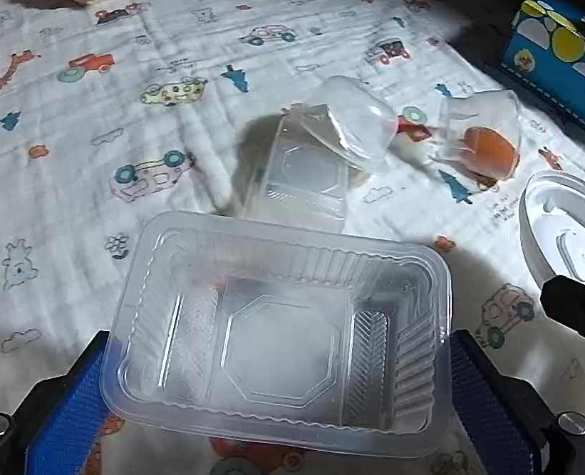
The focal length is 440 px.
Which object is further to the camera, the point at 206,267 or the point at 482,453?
the point at 206,267

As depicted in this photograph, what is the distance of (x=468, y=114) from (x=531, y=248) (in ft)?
0.405

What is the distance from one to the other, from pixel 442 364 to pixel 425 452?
0.94 inches

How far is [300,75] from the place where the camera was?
1.046 ft

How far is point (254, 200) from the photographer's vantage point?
0.792ft

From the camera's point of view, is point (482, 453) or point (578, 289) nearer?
point (482, 453)

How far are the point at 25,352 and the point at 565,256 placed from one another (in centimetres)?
25.7

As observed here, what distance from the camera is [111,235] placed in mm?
213

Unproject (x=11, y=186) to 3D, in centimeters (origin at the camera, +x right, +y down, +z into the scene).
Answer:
(-16.3, -2.8, 21.6)

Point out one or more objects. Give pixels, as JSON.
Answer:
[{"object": "clear plastic tray", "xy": [209, 273]}]

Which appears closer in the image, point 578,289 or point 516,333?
point 578,289

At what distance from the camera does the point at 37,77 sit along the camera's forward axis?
0.889 ft

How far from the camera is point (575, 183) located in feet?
0.665

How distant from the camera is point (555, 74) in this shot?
0.354m

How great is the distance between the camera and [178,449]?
0.162m

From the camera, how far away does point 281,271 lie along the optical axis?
129 millimetres

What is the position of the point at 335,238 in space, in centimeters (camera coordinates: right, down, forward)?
(1.2, 0.0, 12.2)

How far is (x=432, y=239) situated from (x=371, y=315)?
0.135 m
